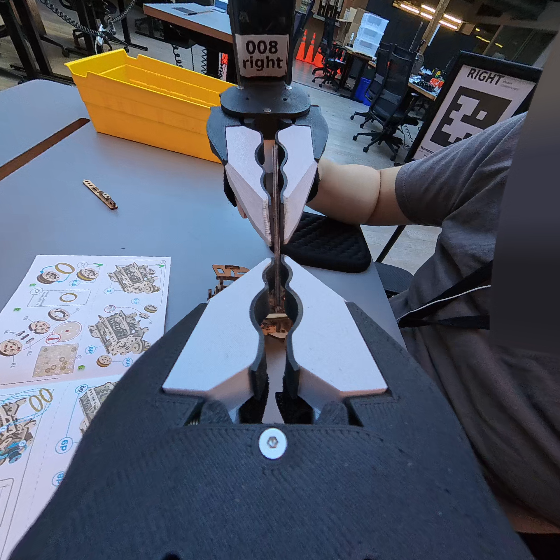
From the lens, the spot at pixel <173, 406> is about 61 millimetres away.
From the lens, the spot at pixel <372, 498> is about 43 millimetres away.
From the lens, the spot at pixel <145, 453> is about 49 millimetres away.
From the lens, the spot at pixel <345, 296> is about 354 millimetres away.
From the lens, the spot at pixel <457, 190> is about 324 millimetres away.
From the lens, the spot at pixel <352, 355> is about 74 millimetres away.
